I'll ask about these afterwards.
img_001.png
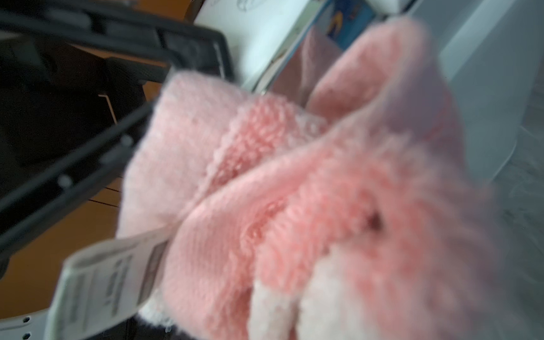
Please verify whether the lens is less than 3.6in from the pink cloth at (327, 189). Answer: Yes
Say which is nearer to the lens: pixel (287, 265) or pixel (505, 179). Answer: Pixel (287, 265) is closest.
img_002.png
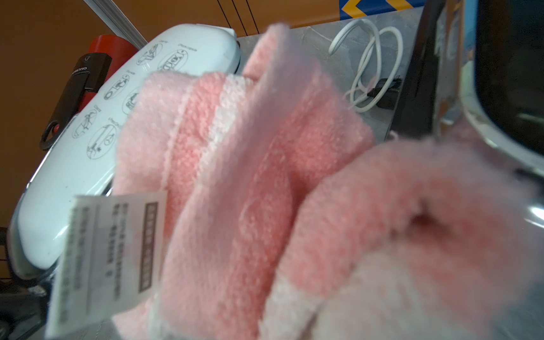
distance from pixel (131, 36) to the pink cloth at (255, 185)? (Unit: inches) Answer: About 32.8in, straight-line.
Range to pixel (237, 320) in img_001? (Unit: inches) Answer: It's 2.2in away.
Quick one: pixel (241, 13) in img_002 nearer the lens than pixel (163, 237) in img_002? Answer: No
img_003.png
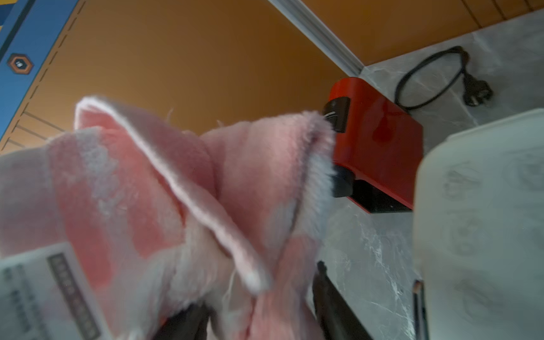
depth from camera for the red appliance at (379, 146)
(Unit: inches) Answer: Looks like 15.2in.
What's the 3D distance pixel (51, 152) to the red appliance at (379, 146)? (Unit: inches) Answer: I get 16.3in.
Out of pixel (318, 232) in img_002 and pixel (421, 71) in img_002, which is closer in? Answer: The closer one is pixel (318, 232) in img_002.
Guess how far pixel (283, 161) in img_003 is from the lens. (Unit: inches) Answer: 3.5in, roughly.
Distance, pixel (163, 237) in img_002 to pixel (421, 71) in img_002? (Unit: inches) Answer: 6.5in or so.
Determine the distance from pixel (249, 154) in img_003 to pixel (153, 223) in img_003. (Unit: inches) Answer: roughly 1.8in
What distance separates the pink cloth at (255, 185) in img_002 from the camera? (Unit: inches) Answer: Looks like 2.3in.
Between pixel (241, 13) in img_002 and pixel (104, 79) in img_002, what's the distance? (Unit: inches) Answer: Close to 14.8in.
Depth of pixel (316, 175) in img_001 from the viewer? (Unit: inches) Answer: Estimated at 2.0in.
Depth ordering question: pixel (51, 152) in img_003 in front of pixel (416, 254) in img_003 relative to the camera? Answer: Yes
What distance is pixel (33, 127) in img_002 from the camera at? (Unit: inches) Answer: I'd say 18.8in.
